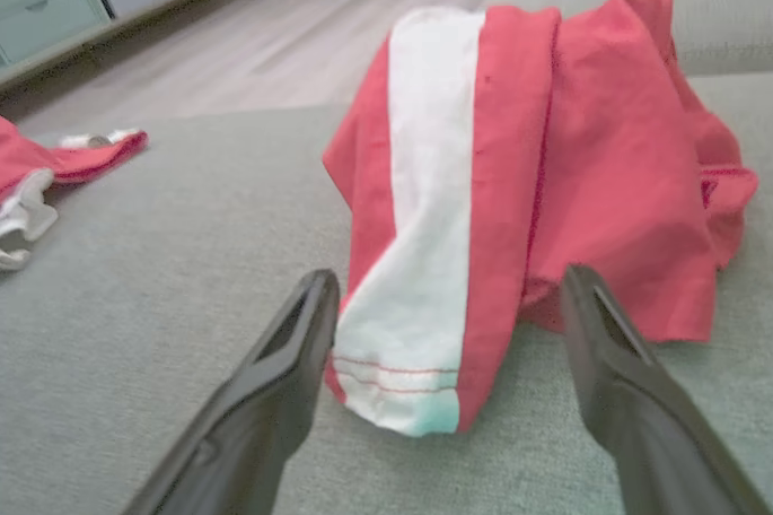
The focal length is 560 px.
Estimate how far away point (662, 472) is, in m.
0.069
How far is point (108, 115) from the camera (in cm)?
173.7
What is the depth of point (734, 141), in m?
0.201
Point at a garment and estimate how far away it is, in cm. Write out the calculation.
Position in the image: (533, 154)
Edges: (352, 227), (751, 194)
Size in pixels = sqrt((751 - 352)^2 + (227 - 194)^2) = 400 px
Actual size ≈ 13.3 cm
Distance from the camera = focal length * actual size / size in pixels = 560 * 13.3 / 400 = 18.6 cm
